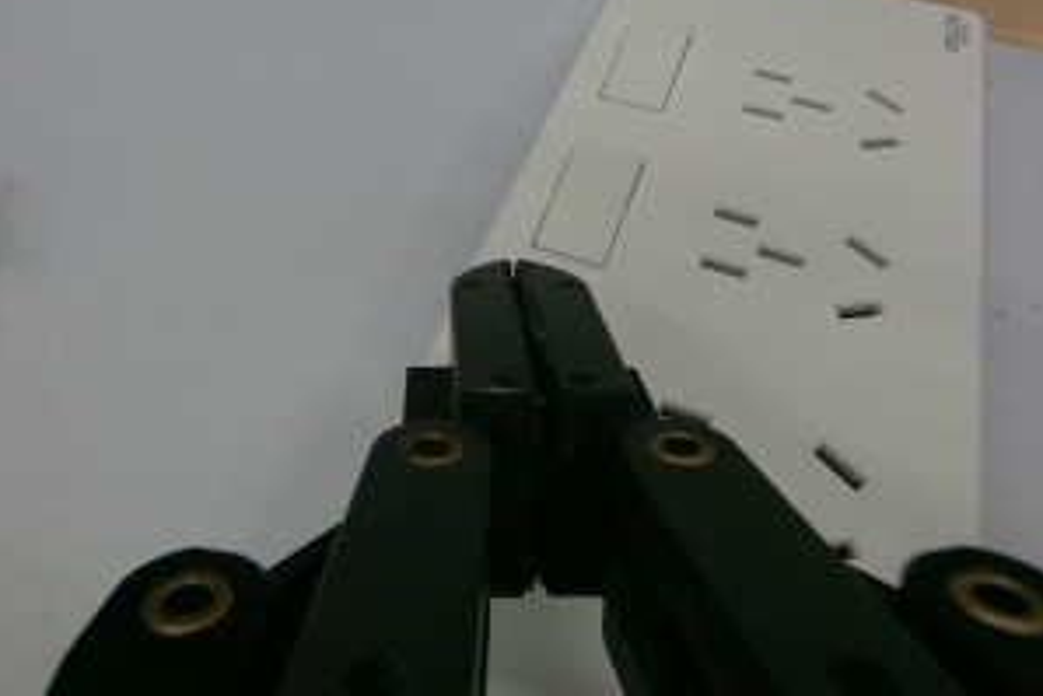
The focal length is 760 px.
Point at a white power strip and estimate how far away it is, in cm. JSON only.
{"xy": [750, 187], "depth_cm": 14.7}
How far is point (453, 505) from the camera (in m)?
0.06
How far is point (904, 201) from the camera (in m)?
0.14
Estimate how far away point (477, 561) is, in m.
0.06
